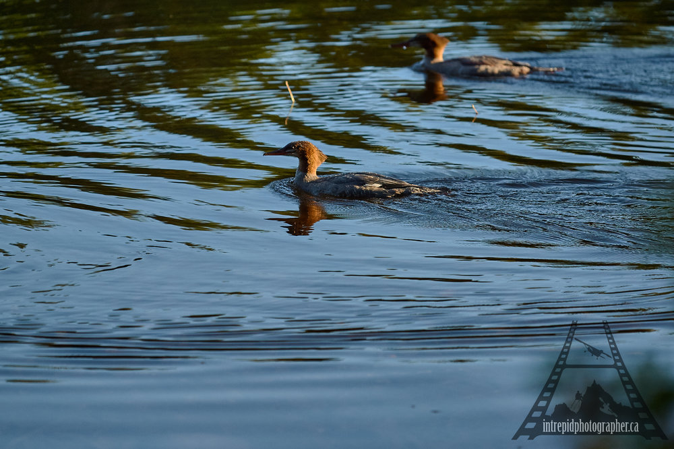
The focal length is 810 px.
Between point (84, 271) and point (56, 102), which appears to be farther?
point (56, 102)

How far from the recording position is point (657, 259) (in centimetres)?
800

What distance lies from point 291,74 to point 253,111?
131 inches

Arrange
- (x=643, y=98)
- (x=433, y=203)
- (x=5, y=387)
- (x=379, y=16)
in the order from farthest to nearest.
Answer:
1. (x=379, y=16)
2. (x=643, y=98)
3. (x=433, y=203)
4. (x=5, y=387)

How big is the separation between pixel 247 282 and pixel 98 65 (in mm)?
13707

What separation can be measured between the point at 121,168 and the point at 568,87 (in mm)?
9500

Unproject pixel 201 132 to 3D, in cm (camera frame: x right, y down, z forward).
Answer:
(-237, -161, 1424)

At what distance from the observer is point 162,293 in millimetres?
7582

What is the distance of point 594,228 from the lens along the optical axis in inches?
355

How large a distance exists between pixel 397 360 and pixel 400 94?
1155 centimetres

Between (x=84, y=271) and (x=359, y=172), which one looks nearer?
(x=84, y=271)

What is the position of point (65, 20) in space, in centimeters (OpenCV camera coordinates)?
(-848, -636, 2533)

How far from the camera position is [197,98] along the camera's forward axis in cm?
1681

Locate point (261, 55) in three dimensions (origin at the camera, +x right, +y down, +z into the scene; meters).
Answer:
(-1.93, -4.29, 20.66)

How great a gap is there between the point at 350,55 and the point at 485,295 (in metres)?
14.1

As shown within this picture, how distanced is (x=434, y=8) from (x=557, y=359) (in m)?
22.1

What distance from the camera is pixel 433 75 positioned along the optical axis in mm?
19297

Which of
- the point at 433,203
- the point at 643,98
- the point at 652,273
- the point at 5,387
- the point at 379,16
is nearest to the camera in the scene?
the point at 5,387

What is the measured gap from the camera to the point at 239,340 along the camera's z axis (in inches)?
260

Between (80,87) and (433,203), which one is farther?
(80,87)

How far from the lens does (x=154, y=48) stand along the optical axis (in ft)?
70.7

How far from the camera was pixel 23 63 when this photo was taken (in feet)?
66.4

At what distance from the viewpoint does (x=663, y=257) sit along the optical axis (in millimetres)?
8023
